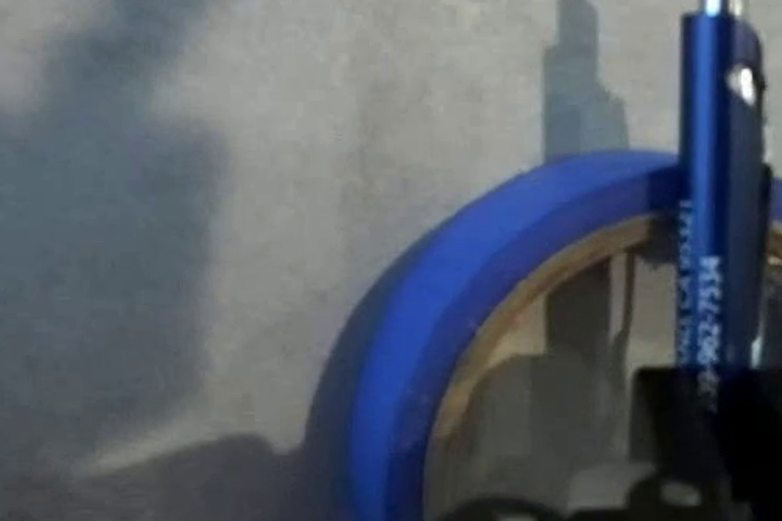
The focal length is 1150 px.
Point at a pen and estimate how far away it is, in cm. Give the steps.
Location: (723, 176)
Edges: (680, 164), (769, 165)
Apparent size = √((769 − 680)² + (165 − 164)²) = 89 px
Real size ≈ 1.2 cm
Distance from the camera = focal length × real size ÷ apparent size = 1150 × 1.2 ÷ 89 = 15.5 cm
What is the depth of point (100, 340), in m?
0.177
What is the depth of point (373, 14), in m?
0.180
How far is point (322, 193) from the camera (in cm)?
18.3
